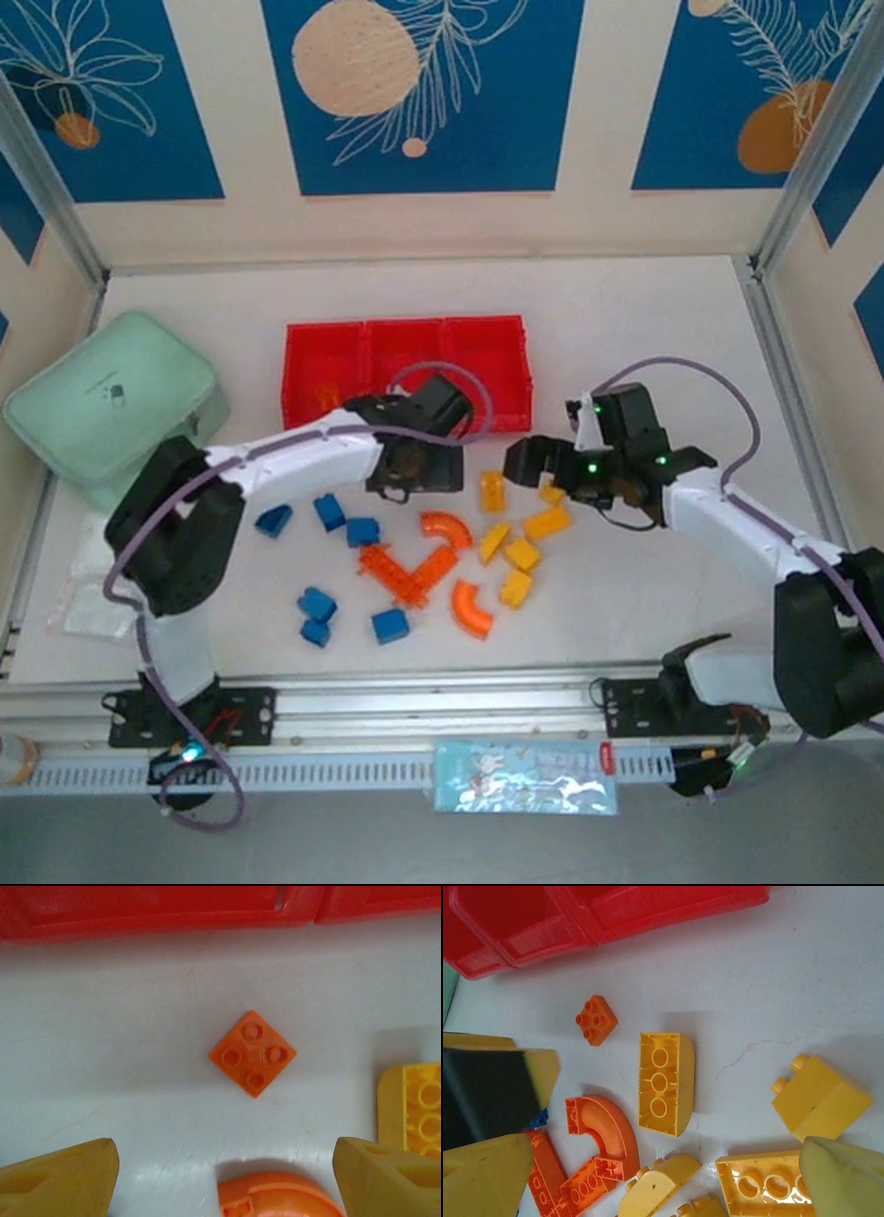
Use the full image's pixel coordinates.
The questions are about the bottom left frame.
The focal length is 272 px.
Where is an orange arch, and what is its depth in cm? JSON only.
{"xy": [275, 1195], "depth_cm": 13.6}
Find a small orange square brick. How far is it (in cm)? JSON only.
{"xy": [253, 1052], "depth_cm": 12.9}
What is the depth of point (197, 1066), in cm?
13.8
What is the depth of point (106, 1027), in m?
0.132
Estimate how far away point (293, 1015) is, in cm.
14.0
